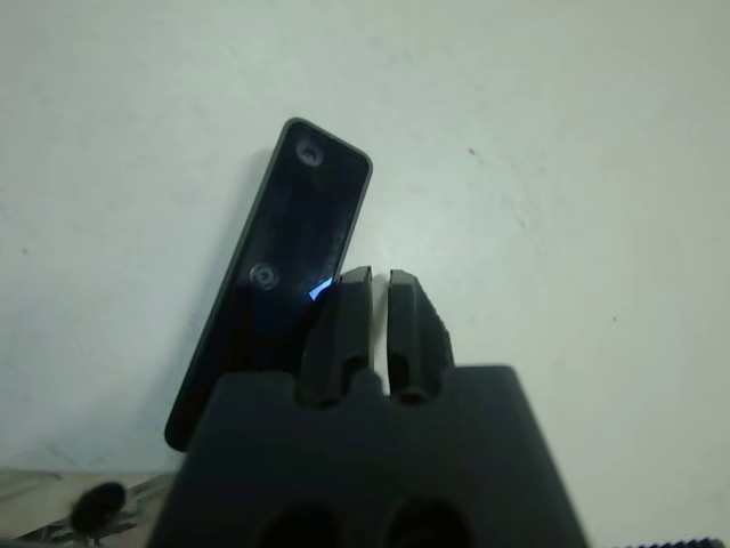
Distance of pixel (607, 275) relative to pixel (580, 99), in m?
My estimate is 0.083 metres.
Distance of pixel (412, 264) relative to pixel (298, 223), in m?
My estimate is 0.043 metres.
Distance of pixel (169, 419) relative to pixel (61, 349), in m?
My estimate is 0.031 metres.
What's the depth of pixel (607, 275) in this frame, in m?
0.158 metres, roughly.
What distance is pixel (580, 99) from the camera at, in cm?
Looks like 15.6 centimetres.
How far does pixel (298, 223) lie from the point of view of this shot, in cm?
Pixel (298, 223) sits about 9.4 centimetres away.
